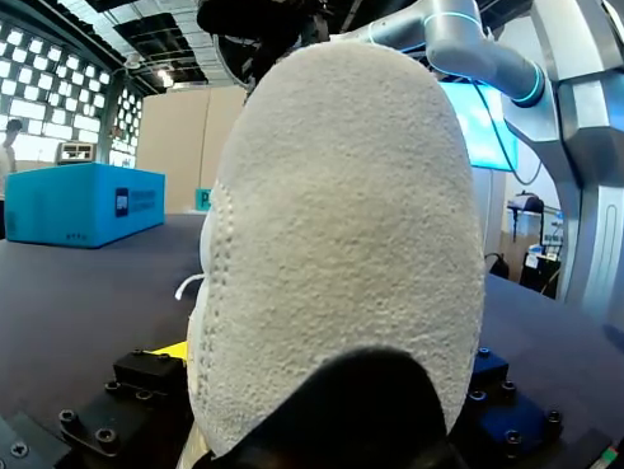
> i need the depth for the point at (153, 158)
About 89.7 inches.
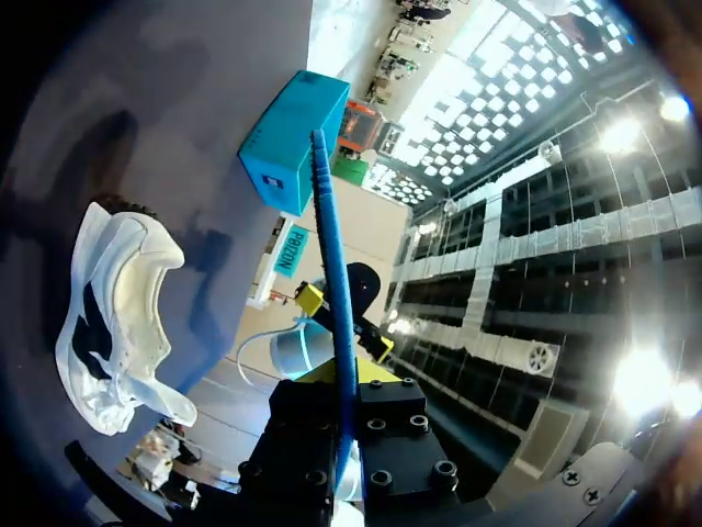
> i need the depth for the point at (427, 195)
About 280.3 inches.
